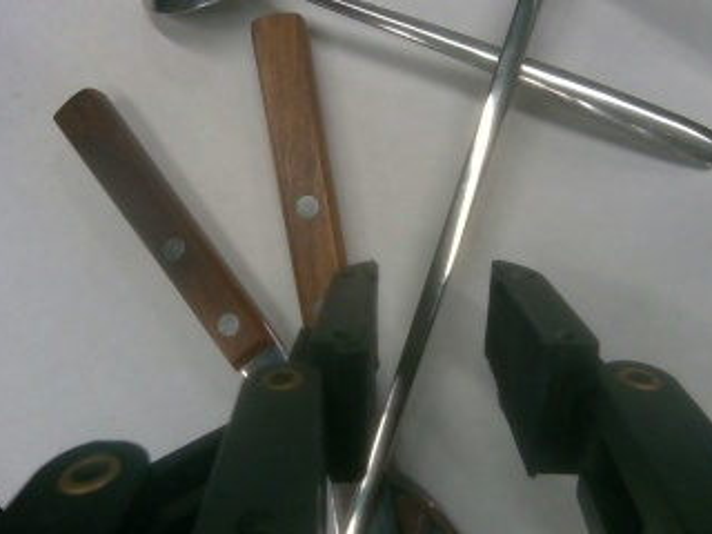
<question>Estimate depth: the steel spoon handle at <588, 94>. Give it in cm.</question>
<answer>12.8 cm.</answer>
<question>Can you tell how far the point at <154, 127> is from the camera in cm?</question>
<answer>15.5 cm.</answer>
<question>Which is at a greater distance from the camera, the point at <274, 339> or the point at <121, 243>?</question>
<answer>The point at <121, 243>.</answer>
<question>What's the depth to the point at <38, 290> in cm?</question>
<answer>15.3 cm.</answer>
